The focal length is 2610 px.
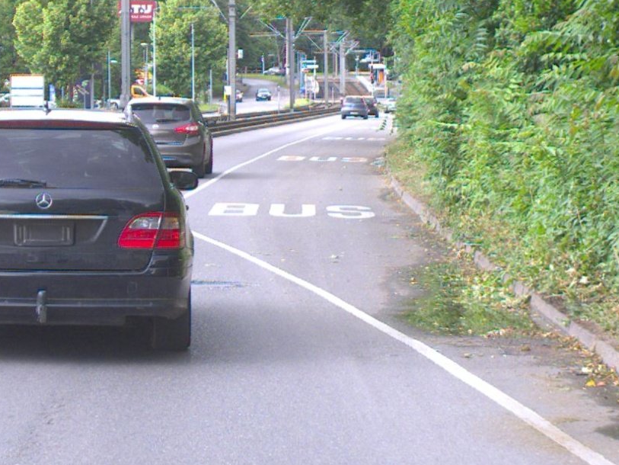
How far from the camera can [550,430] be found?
1243cm

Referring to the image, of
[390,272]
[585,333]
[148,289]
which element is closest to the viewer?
[148,289]

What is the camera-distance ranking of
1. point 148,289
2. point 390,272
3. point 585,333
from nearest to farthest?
point 148,289, point 585,333, point 390,272

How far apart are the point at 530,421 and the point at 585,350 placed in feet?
11.6

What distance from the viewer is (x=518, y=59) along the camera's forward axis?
27761 mm

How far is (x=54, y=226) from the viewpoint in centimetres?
1431

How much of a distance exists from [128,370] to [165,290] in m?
0.67

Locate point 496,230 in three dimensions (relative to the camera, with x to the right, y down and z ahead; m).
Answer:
(1.84, -0.02, 25.87)

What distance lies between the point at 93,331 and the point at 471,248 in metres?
12.6

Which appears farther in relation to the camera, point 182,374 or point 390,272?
point 390,272

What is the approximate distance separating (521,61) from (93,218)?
13736 mm

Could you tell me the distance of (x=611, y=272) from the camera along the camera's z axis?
61.4 feet

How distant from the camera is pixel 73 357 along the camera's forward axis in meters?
15.4

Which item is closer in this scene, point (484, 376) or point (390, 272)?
point (484, 376)

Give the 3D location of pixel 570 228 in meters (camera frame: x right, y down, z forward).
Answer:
(2.02, -0.03, 20.37)

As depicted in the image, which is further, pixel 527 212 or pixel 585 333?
pixel 527 212

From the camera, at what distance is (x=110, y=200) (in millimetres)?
14387

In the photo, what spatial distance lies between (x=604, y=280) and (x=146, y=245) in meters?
5.07

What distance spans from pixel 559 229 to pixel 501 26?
257 inches

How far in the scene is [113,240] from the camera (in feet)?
46.2

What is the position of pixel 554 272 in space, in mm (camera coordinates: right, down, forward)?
(1858, 298, 19942)

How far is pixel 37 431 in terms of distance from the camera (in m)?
12.1

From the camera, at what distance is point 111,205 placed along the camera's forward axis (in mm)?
14358
